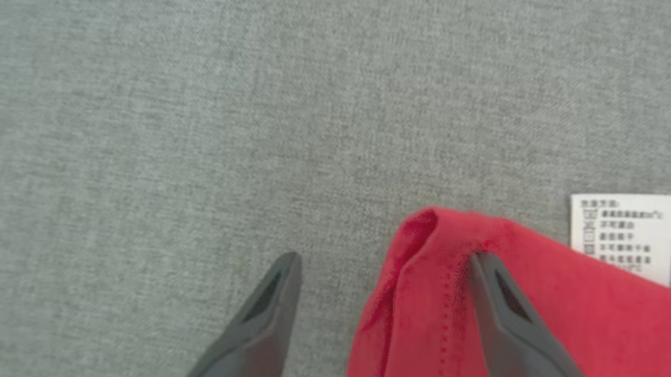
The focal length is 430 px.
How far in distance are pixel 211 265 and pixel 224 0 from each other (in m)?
0.073

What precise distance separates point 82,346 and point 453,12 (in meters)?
0.127

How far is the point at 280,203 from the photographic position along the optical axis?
0.351 ft

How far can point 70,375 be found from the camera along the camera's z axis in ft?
0.340

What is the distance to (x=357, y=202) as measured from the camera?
0.105 metres

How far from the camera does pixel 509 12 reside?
0.114 meters

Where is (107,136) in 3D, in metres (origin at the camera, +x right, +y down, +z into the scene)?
(-0.059, -0.013, 0.117)

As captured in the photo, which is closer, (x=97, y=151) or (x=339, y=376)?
(x=339, y=376)

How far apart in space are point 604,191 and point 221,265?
0.315 feet

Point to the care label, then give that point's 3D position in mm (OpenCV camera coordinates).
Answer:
(623, 237), at (70, 12, 95)

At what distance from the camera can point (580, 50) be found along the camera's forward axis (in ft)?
0.357

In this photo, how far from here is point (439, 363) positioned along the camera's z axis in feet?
0.303

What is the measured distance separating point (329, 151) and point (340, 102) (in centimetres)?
1.3

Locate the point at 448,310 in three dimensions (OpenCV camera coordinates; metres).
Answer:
(0.026, 0.028, 0.095)

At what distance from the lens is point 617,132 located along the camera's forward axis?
0.334 feet

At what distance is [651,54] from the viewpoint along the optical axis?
0.350 ft

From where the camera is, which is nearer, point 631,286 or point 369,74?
point 631,286
